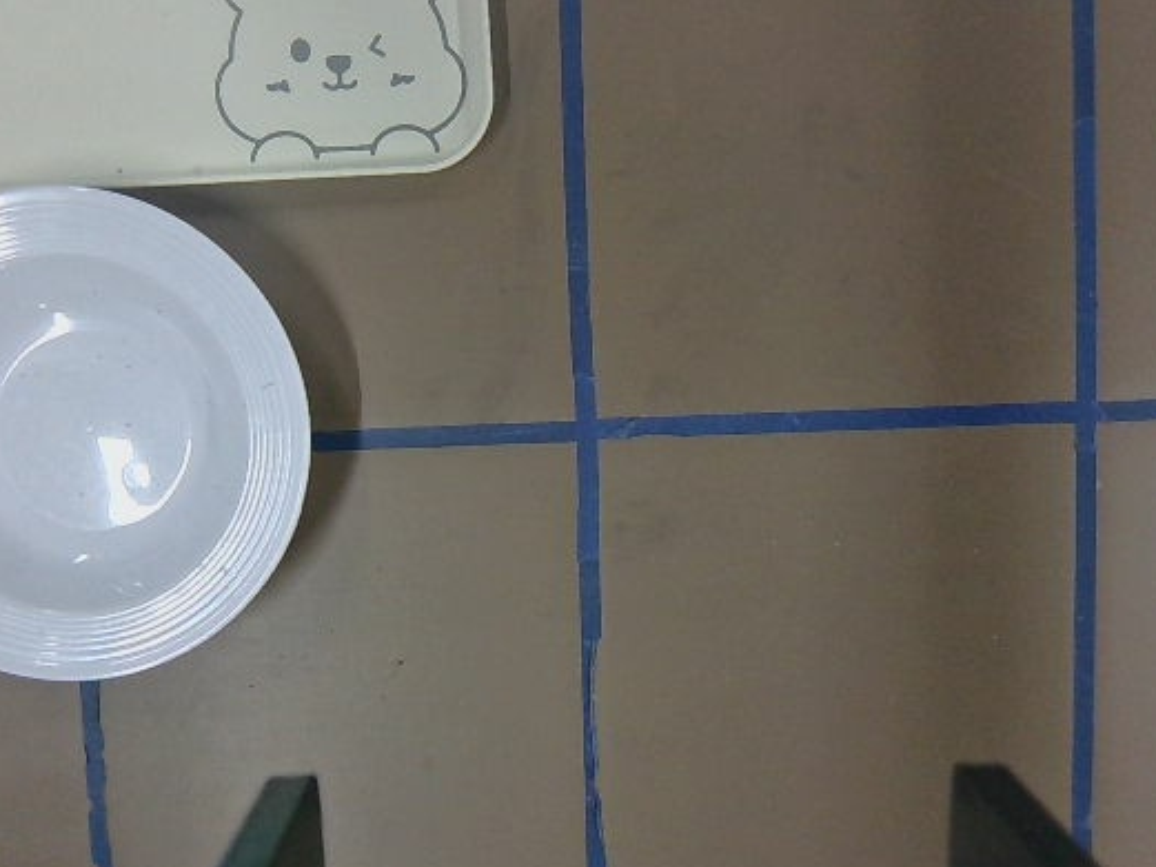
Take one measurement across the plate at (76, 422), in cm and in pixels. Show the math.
Real span ≈ 22.2 cm
Edge pixels: (74, 189), (74, 679)
Apparent span = 679 − 189 = 490 px
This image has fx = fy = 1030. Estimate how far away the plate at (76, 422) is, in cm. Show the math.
Depth = focal length × real span / apparent span = 1030 × 22.2 / 490 = 46.7 cm
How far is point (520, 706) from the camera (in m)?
0.502
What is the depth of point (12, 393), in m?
0.487
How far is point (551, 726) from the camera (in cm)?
50.3
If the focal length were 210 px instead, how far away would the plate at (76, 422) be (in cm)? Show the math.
Depth = focal length × real span / apparent span = 210 × 22.2 / 490 = 9.5 cm
